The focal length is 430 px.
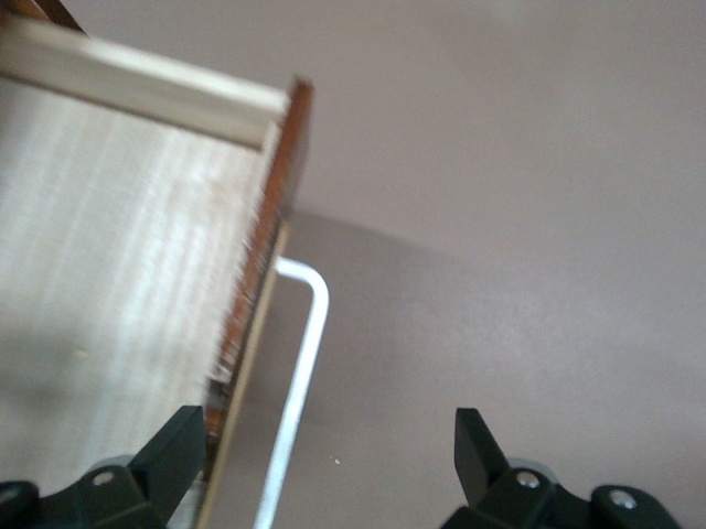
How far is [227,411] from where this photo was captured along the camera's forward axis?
189mm

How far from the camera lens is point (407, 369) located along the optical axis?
1.197 feet

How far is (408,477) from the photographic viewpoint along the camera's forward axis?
351 mm

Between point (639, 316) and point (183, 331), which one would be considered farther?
point (639, 316)

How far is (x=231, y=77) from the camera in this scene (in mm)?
394

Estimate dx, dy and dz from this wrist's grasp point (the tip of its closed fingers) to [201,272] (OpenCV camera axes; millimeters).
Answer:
(-79, -60, 81)

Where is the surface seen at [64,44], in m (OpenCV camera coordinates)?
(-0.143, -0.110, 0.208)

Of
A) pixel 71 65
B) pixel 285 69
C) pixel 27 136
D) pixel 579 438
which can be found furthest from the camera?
pixel 285 69

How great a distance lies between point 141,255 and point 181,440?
0.145 meters

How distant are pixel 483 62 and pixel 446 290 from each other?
22.9cm

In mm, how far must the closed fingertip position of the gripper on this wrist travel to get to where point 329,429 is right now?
202

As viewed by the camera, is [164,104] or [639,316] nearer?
[164,104]

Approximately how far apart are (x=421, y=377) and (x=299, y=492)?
136 mm

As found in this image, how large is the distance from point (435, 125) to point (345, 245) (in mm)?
144

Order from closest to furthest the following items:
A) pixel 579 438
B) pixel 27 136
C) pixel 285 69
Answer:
pixel 27 136
pixel 579 438
pixel 285 69

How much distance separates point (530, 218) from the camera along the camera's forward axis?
393mm

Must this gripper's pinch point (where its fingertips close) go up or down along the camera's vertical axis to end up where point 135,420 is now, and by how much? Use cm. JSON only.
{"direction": "down", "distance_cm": 2.0}

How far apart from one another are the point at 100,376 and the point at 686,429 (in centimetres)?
45.9

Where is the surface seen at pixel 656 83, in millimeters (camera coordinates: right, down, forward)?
(301, -187, 425)

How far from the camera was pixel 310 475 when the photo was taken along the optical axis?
347mm

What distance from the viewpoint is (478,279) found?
1.251ft

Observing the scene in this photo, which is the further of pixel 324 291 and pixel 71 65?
pixel 324 291

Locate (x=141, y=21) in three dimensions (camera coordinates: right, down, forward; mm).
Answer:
(-201, -232, 397)

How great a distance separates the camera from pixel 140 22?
1.301ft

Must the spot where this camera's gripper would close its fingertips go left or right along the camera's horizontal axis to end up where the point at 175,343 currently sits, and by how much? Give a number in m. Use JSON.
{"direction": "left", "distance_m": 0.090}

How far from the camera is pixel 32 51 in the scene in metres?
0.216

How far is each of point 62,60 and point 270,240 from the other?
5.93 inches
